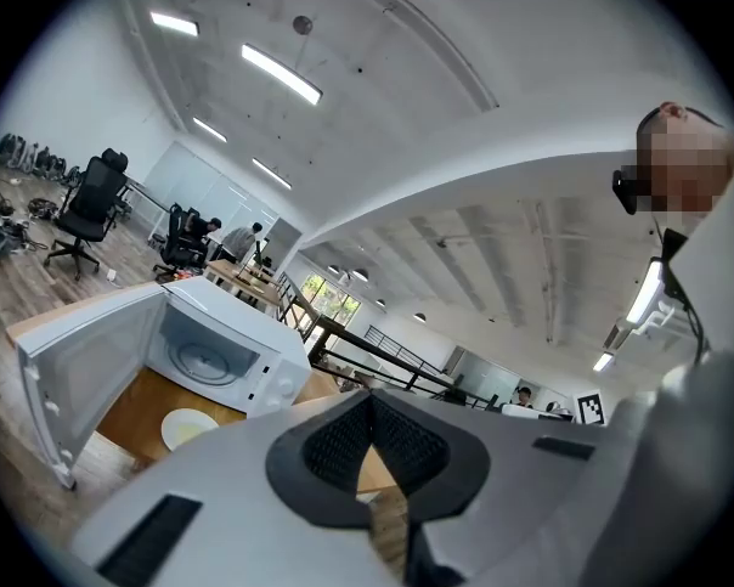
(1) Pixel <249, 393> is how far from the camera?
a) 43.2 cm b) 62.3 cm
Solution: a
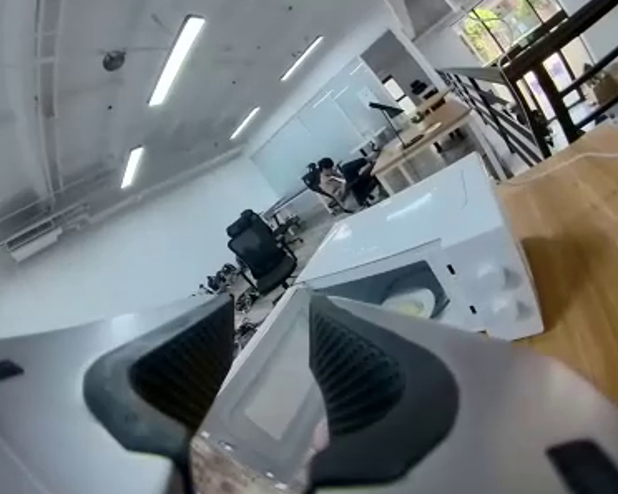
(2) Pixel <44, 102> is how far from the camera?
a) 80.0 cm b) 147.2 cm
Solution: b
